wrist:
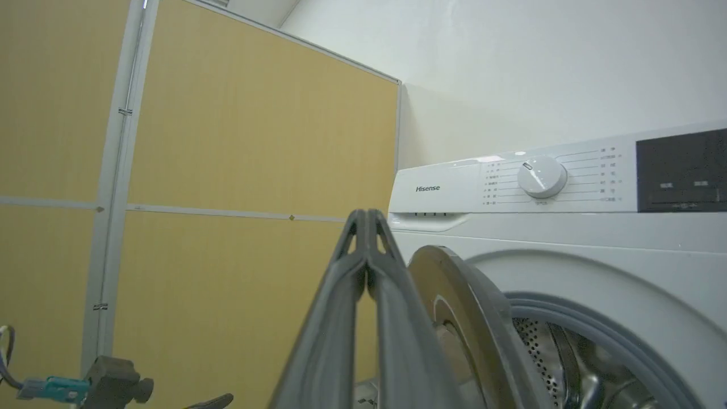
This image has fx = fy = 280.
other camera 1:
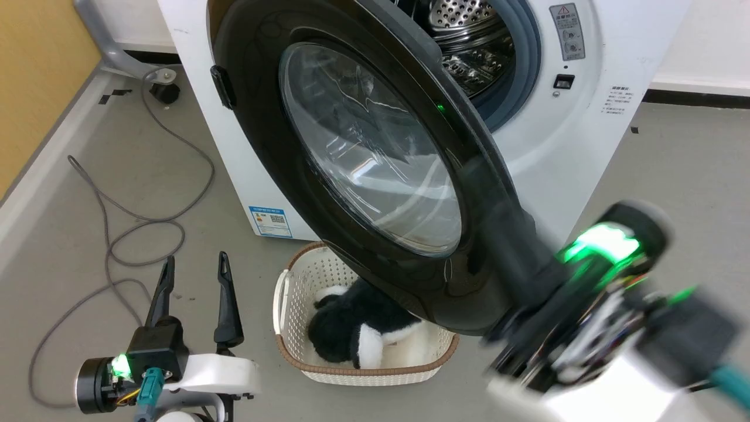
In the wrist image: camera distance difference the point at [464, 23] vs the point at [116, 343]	23.2 cm
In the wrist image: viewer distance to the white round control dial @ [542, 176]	35.3 cm
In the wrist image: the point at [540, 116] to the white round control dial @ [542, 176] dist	38.8 cm
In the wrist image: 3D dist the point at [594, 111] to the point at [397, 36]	75.2 cm
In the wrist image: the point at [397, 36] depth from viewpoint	105.2 cm
